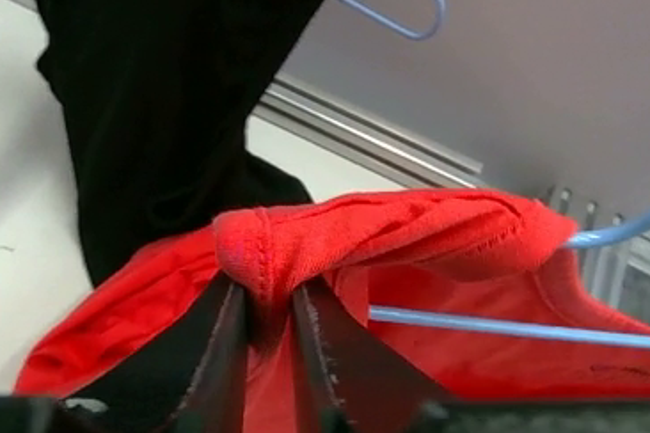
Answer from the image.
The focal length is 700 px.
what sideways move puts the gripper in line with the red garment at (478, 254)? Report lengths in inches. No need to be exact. Right 2 inches
